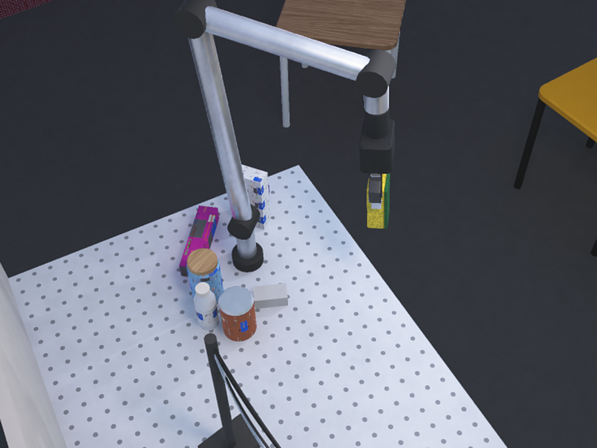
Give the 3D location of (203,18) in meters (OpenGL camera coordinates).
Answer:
(-0.158, 0.341, -1.284)

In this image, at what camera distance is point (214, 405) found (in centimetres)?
158.0

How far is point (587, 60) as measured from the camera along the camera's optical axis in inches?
131.82

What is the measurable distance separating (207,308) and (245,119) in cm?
163.2

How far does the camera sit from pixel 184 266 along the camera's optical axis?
1760 mm

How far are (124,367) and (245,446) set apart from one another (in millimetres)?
325

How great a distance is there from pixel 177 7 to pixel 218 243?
6.985ft

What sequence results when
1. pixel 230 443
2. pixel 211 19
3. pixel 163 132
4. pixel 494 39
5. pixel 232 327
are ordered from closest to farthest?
1. pixel 211 19
2. pixel 230 443
3. pixel 232 327
4. pixel 163 132
5. pixel 494 39

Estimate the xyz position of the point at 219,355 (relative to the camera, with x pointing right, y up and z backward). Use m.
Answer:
(-0.126, -0.208, -1.226)

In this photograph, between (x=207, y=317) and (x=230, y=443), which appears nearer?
(x=230, y=443)

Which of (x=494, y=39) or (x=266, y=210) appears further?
(x=494, y=39)

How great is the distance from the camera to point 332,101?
10.512ft

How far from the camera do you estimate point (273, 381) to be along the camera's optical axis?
1.612m

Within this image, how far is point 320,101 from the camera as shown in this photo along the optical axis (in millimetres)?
3205

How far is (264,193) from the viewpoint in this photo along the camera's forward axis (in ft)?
5.888

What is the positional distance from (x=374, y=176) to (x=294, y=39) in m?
0.289

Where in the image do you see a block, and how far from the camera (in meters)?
(270,296), 1.713 meters

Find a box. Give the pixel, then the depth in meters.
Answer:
(200, 234), 1.819 meters

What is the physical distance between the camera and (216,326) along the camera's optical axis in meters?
1.700
